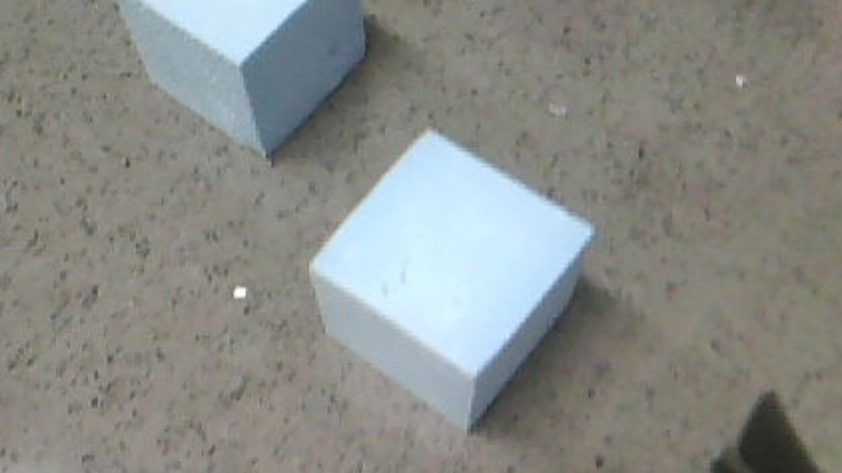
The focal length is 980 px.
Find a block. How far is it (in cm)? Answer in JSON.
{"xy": [447, 272], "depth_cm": 27.7}
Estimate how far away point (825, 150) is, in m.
0.35
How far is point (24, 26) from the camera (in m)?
0.40
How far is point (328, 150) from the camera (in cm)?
36.6
